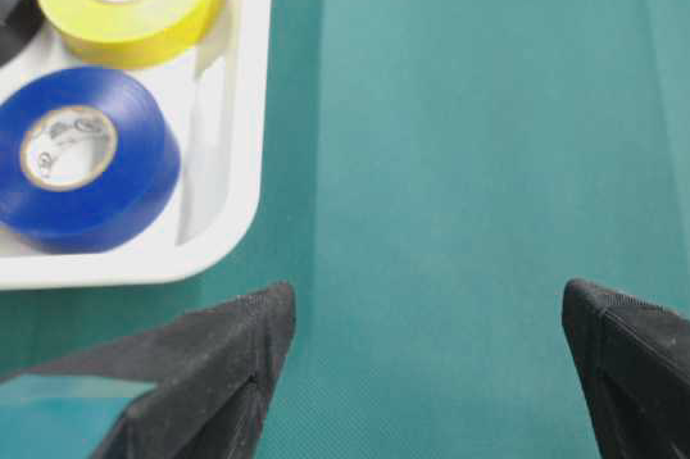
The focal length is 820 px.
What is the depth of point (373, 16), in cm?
35.2
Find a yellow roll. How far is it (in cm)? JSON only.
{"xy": [121, 17], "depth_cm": 33.3}
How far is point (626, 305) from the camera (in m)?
0.140
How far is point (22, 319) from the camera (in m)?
0.305
